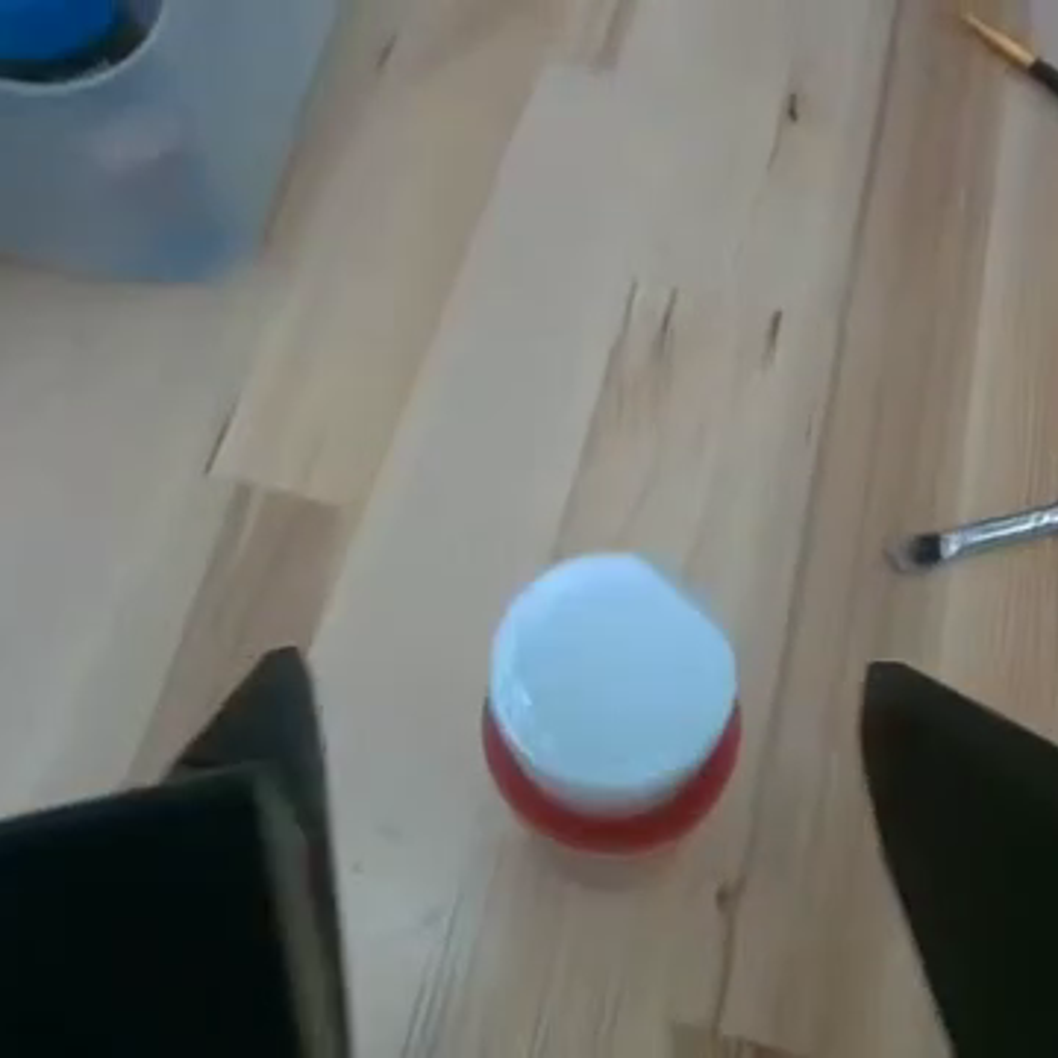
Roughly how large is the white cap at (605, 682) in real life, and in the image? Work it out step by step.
True size ≈ 2.6 cm
Opposite edges: (520, 596), (694, 771)
Apparent size = √((694 − 520)² + (771 − 596)²) = 247 px
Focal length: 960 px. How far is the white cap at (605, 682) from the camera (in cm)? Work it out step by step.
Distance = focal length × true size ÷ apparent size = 960 × 2.6 ÷ 247 = 10.1 cm
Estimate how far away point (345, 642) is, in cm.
20.3
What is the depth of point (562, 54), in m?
0.273
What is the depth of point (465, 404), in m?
0.226
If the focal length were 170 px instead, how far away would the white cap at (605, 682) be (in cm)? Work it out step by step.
Distance = focal length × true size ÷ apparent size = 170 × 2.6 ÷ 247 = 1.8 cm
